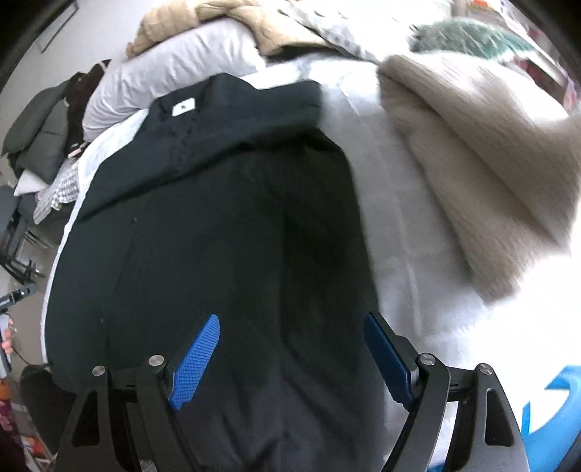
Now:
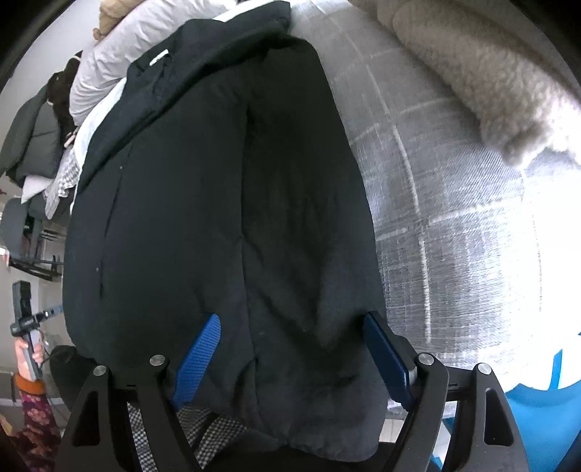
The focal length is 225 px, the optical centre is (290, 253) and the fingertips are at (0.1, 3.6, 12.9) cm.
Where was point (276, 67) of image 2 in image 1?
[310, 170]
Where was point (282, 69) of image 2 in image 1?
[316, 175]
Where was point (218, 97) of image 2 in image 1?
[249, 181]
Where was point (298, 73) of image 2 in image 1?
[332, 185]
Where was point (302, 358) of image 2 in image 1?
[324, 427]
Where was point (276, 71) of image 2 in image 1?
[309, 175]
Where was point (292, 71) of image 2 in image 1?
[326, 180]
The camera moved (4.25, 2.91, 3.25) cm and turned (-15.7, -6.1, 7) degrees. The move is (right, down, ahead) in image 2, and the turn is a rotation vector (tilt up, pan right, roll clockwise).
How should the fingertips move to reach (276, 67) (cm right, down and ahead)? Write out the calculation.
Match in image 1: (310, 170)
Lens distortion: too large to triangulate
Depth by eye ≈ 16.0 cm
Right of the camera ≈ -1.4 cm
Down from the camera ≈ -17.8 cm
From the fingertips = (right, down, depth) - fingertips = (-1.4, -17.8, 16.0) - (0.1, 3.6, 12.9) = (-1.5, -21.4, 3.1) cm
Would the fingertips close on that exact spot? no
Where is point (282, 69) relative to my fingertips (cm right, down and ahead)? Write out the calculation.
Match in image 1: (316, 175)
Lens distortion: too large to triangulate
Depth by eye ≈ 15.4 cm
Right of the camera ≈ -0.8 cm
Down from the camera ≈ -16.7 cm
From the fingertips = (right, down, depth) - fingertips = (-0.8, -16.7, 15.4) - (0.1, 3.6, 12.9) = (-0.9, -20.3, 2.5) cm
Would the fingertips close on that exact spot? no
